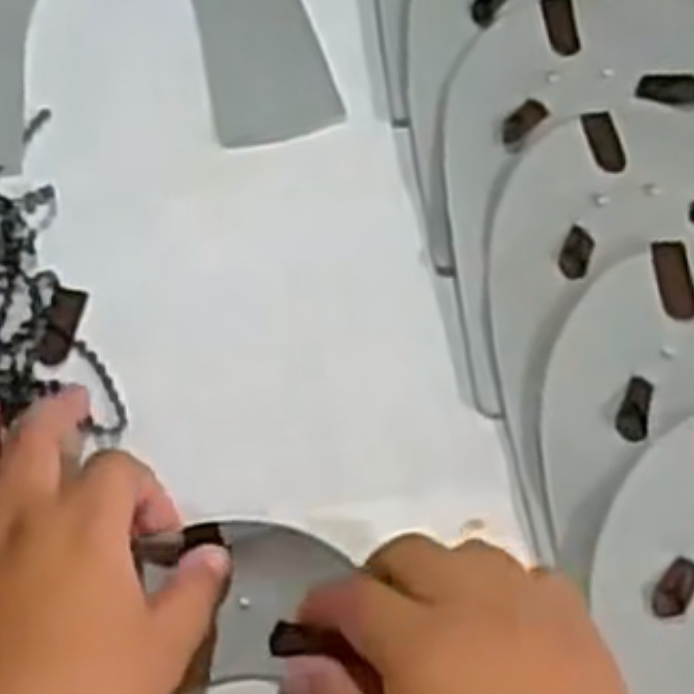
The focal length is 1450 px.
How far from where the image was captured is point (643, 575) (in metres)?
0.494

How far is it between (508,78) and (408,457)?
161 mm

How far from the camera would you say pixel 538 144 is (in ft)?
1.836

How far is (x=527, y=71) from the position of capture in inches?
22.57

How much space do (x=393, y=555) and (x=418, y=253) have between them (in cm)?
13.1

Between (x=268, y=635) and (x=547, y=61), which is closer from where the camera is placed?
(x=268, y=635)

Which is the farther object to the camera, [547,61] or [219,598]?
[547,61]

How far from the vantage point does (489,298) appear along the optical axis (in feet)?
1.743

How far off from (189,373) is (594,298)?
0.147 meters

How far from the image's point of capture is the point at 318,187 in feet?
1.805

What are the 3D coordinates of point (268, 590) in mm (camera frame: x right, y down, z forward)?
(-26, 80, 479)

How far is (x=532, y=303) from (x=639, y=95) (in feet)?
0.338

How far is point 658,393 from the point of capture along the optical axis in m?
0.521

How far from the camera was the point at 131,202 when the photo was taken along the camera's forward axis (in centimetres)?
53.9

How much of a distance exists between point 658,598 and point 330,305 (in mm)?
150

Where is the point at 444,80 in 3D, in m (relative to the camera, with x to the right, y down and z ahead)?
(0.038, -0.104, 0.568)

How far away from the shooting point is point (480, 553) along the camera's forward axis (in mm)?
450

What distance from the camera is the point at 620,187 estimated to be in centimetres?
55.3

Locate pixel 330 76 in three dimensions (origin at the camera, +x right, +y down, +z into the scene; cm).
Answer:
(-0.6, -10.6, 56.8)

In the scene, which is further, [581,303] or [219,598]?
[581,303]

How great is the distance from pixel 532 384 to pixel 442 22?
0.156 m
